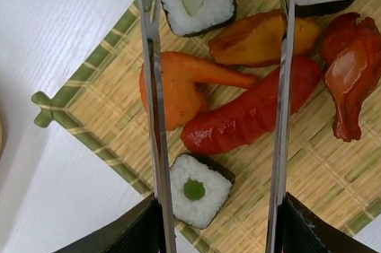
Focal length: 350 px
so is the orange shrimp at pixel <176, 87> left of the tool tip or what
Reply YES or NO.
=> YES.
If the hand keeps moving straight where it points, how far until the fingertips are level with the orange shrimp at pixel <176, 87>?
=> About 0.088m.
